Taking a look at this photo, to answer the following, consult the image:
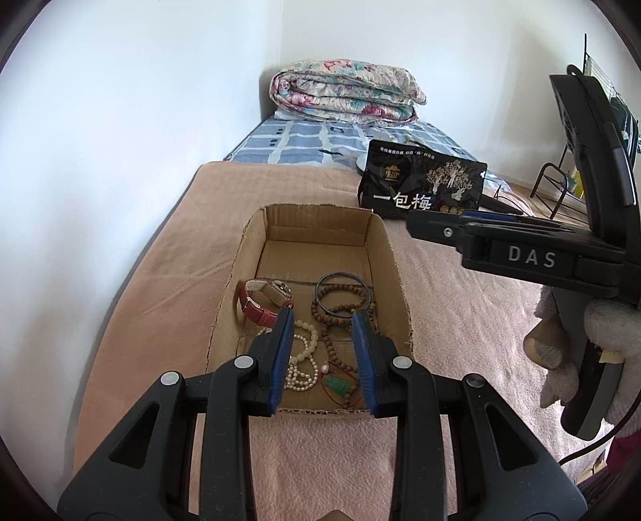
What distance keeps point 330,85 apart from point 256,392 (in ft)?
3.917

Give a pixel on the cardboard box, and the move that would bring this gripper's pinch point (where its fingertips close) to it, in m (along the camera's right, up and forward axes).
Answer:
(381,257), offset (0.076, 0.029, 0.179)

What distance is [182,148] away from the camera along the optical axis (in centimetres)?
43.5

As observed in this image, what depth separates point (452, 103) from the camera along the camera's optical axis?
1.339m

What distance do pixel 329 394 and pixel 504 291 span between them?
0.326 metres

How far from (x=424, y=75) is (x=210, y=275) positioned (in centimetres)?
173.2

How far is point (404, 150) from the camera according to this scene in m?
0.368

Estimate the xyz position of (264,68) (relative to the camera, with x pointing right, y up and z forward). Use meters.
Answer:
(-0.271, 0.871, 0.912)

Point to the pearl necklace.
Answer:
(305, 361)

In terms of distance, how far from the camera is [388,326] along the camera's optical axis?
0.251 m

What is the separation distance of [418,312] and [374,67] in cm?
110.9

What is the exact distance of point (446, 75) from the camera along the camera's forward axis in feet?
3.944

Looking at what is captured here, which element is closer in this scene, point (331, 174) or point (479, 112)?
point (331, 174)

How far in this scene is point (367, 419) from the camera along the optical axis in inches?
7.81

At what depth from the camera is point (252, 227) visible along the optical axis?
312mm

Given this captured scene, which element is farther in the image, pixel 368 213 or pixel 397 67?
pixel 397 67

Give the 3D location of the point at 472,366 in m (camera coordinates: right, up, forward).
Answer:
(0.183, -0.138, 0.235)

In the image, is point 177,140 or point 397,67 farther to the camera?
point 397,67

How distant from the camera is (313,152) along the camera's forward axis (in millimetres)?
692
